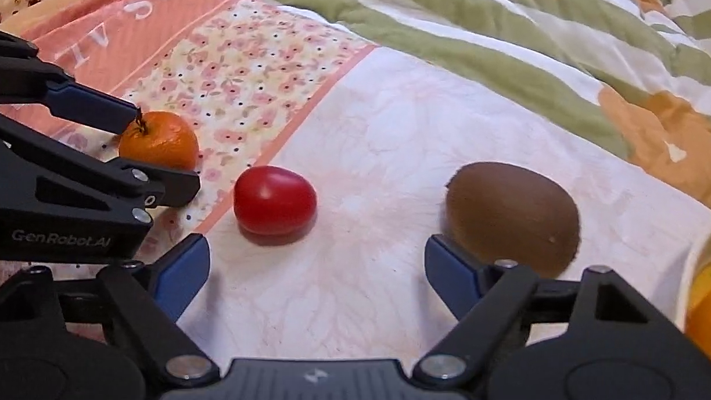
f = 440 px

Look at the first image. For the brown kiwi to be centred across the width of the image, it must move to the left.
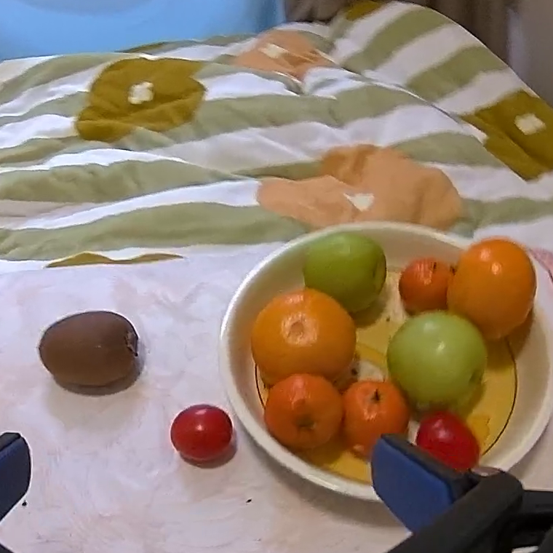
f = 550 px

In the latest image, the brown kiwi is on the left.
